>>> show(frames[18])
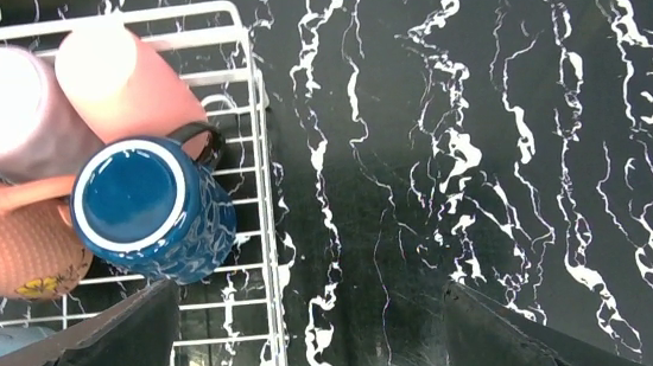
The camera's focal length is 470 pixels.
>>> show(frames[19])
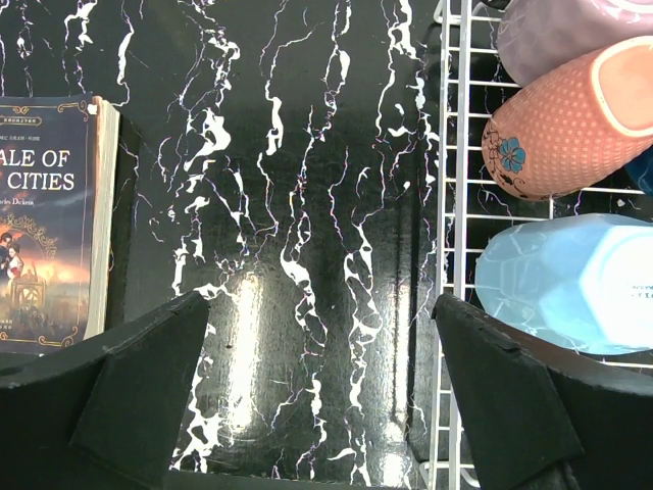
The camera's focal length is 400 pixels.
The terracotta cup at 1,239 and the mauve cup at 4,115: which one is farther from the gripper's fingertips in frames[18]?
the mauve cup
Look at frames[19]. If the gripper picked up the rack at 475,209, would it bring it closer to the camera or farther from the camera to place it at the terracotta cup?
closer
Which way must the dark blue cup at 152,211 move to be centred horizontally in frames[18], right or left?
right
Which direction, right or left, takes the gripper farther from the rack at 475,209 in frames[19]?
left
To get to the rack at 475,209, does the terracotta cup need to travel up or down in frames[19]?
down
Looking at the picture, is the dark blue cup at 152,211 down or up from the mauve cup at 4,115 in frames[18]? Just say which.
down
